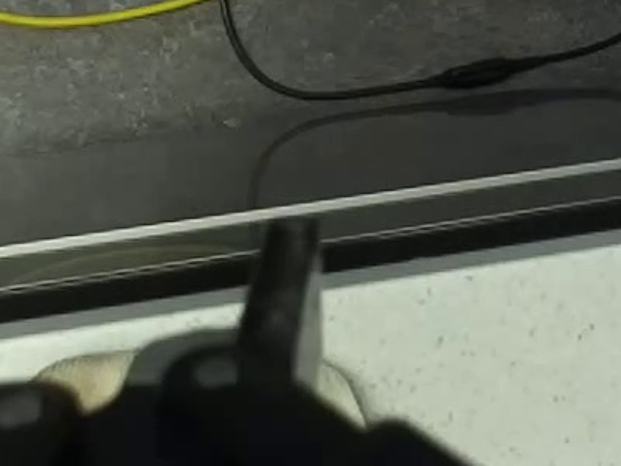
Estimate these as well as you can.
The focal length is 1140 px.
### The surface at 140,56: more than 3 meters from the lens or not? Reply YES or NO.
NO

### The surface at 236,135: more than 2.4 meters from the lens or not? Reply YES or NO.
NO

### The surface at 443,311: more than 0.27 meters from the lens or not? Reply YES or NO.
YES

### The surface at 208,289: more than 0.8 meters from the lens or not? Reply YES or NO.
NO

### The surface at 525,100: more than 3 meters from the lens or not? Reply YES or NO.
NO

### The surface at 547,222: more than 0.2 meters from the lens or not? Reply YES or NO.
YES

